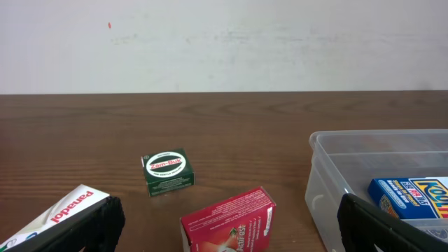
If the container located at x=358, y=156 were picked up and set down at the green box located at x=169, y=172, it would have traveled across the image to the left.
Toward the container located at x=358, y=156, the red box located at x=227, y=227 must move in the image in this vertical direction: up.
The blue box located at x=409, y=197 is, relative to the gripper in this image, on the right.
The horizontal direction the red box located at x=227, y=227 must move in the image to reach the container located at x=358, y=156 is right.
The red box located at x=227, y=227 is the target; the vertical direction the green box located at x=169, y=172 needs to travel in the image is down.
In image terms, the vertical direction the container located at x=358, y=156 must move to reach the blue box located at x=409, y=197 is down.
